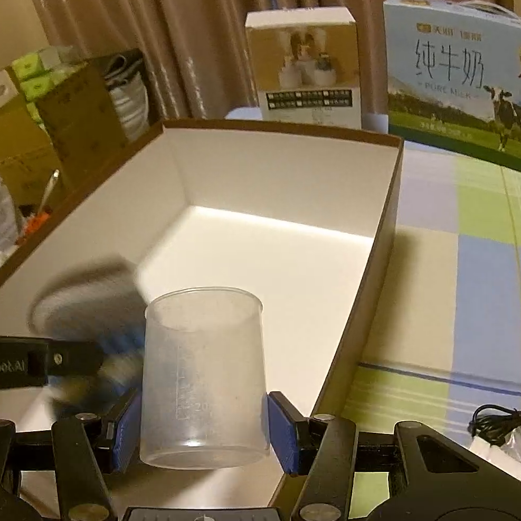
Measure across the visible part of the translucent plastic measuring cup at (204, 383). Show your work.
True size: about 6.2 cm
Edge pixels: (204, 287), (204, 469)
Apparent size = 469 - 287 = 182 px
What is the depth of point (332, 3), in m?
0.944
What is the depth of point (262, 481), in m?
0.233
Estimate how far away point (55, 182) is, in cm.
97.3
